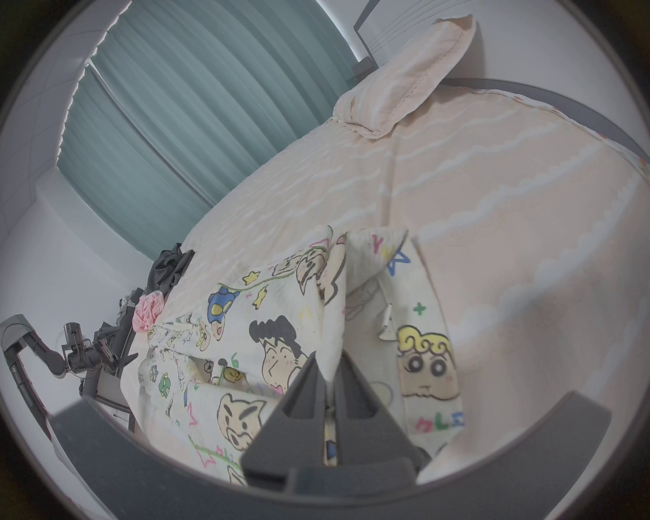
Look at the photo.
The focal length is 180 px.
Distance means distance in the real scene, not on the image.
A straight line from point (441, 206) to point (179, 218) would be 2258 mm long.
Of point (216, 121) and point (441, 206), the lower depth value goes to point (441, 206).
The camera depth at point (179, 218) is 1559 mm.
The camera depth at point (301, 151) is 602 mm.
